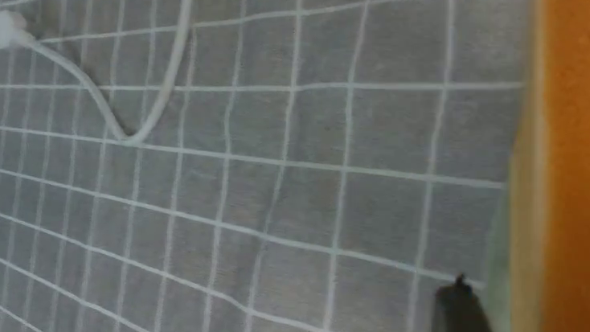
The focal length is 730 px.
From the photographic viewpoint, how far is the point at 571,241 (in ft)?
0.350

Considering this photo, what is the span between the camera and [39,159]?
604 millimetres

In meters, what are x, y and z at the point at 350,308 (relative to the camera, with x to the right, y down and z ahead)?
(0.026, 0.066, 0.337)

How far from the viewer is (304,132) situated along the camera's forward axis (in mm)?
367

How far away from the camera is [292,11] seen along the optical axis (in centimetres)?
38.3

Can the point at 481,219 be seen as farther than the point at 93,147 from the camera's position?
No

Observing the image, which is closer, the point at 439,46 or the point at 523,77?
the point at 523,77

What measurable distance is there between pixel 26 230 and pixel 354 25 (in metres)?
0.387

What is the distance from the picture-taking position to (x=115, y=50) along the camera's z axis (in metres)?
0.526

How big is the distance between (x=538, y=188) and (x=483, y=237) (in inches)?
7.12

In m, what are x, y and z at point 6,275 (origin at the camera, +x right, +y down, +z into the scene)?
(-0.254, 0.096, 0.636)

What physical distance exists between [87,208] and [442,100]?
31.8 cm

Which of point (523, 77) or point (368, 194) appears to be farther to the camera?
point (368, 194)

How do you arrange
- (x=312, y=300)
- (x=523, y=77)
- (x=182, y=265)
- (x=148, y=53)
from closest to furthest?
(x=523, y=77)
(x=312, y=300)
(x=182, y=265)
(x=148, y=53)

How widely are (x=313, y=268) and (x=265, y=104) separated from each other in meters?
0.096

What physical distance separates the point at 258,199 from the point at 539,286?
0.292 m

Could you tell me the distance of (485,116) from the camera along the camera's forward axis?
0.962 ft

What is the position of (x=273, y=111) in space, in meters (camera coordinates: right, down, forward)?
(-0.011, -0.029, 0.389)

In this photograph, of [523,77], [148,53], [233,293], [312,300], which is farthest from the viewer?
[148,53]

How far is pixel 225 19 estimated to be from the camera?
16.82 inches

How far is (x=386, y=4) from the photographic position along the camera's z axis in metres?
0.333

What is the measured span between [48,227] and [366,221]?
340 millimetres

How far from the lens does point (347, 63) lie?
13.68 inches
